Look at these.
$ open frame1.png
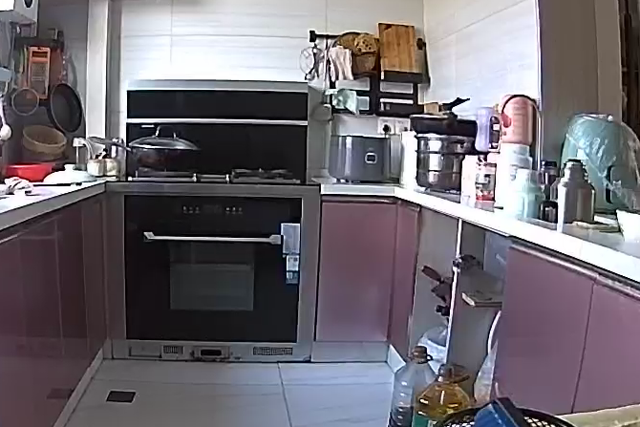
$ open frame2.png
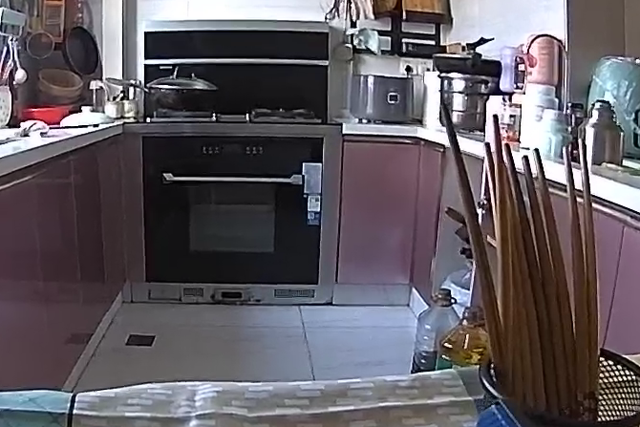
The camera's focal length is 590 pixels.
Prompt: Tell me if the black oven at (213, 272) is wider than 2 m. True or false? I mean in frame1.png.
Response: false

